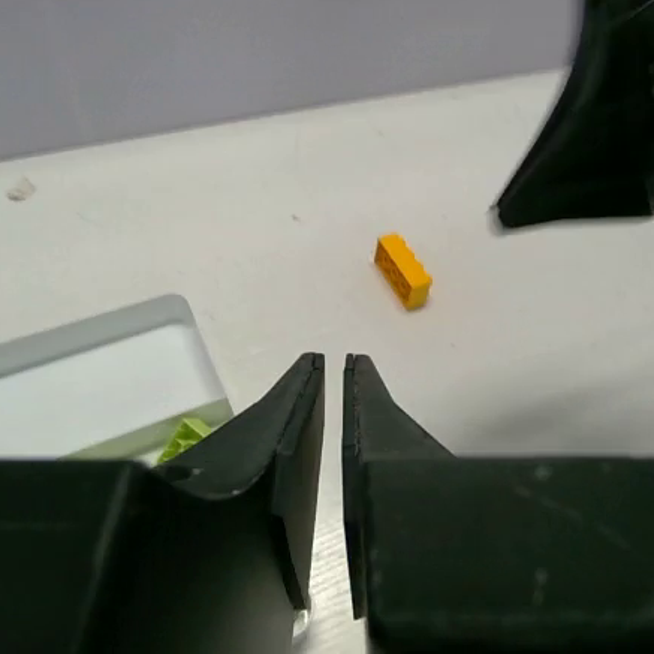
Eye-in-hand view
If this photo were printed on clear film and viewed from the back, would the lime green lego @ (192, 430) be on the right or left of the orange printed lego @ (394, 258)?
right
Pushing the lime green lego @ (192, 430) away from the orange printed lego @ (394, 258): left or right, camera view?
left
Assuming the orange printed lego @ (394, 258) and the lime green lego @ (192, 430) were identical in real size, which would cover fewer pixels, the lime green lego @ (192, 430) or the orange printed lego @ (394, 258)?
the orange printed lego
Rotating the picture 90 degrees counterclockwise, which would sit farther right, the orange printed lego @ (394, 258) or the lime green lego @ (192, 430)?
the lime green lego
